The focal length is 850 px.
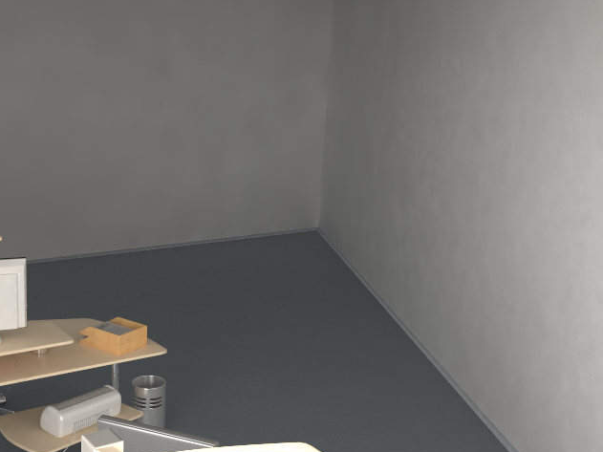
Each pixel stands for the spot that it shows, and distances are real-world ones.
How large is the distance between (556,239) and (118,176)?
5657 mm

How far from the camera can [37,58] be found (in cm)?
848

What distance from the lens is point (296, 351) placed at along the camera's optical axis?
6.85 meters

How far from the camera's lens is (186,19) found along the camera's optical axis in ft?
30.9

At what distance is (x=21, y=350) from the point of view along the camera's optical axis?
417cm

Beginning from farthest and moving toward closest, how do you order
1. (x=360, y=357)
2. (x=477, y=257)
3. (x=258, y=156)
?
1. (x=258, y=156)
2. (x=360, y=357)
3. (x=477, y=257)

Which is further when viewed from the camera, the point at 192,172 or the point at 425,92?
the point at 192,172

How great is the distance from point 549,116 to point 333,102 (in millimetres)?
5629

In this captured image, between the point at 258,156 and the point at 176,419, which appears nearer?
the point at 176,419

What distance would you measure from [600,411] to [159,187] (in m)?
6.26

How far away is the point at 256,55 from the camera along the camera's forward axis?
10.1m

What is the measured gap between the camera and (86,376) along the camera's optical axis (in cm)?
610

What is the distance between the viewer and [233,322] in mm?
7432

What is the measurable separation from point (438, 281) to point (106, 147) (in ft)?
13.8

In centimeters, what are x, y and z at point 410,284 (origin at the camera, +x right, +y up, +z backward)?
(94, -51, -744)

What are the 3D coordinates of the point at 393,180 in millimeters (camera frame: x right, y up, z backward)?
(853, 429, -7974)

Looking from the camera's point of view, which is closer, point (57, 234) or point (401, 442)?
point (401, 442)

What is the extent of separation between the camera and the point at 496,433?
18.4 ft

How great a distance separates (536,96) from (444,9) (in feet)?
5.97

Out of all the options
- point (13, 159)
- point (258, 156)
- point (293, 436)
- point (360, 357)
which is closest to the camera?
point (293, 436)

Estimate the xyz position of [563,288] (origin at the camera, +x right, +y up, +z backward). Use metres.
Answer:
(1.45, -0.34, -4.81)

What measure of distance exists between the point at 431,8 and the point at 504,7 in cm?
145

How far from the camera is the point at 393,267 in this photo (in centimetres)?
794
